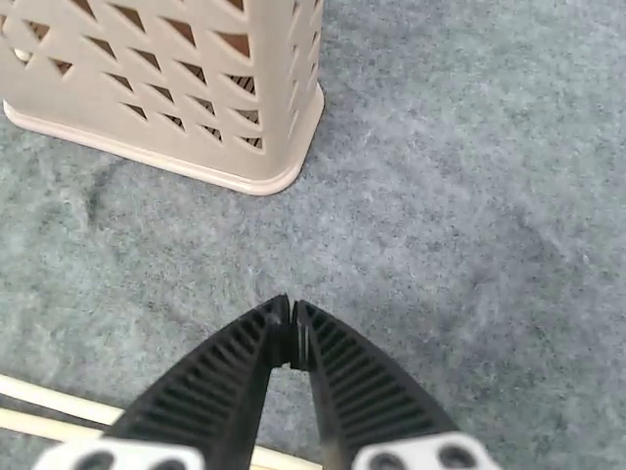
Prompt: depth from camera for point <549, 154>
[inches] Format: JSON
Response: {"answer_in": 8.7}

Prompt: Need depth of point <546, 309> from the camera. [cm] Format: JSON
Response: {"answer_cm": 18.9}

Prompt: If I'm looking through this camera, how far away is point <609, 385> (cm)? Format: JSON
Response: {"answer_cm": 16.9}

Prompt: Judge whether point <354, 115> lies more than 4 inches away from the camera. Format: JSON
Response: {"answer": true}

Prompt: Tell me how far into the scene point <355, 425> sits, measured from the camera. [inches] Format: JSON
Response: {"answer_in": 3.3}

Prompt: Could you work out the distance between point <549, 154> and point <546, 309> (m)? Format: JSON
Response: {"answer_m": 0.081}

